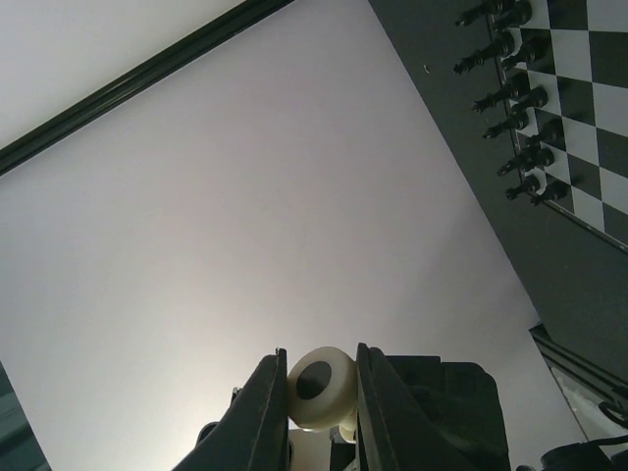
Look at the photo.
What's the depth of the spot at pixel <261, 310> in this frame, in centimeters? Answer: Its depth is about 70.8 cm.
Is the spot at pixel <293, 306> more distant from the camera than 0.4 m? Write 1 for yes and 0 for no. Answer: 1
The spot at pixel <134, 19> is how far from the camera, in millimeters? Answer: Approximately 600 mm.
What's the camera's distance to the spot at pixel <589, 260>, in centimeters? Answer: About 36.0 cm from the camera.
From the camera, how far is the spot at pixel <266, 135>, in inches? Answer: The camera is 27.7 in from the spot at pixel <266, 135>.
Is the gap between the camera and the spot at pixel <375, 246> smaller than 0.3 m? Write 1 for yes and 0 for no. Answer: 0
